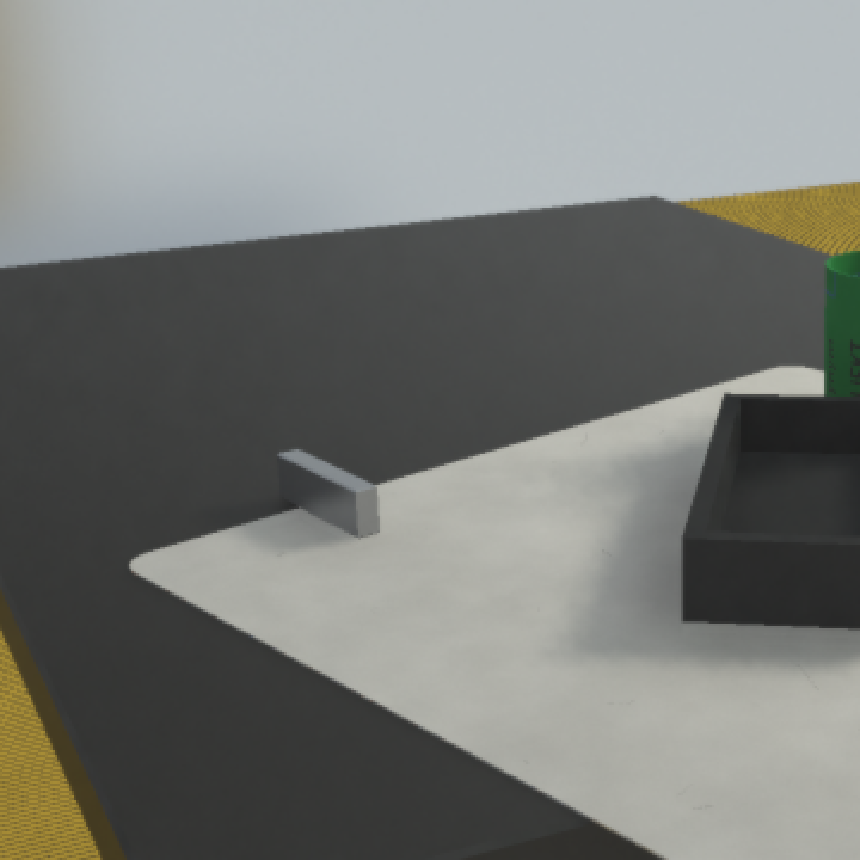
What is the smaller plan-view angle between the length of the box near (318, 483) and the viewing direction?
about 33°
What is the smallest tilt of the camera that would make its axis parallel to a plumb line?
about 72°
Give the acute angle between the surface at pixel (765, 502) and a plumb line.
about 90°
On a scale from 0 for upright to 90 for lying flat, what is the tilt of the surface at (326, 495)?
about 0°
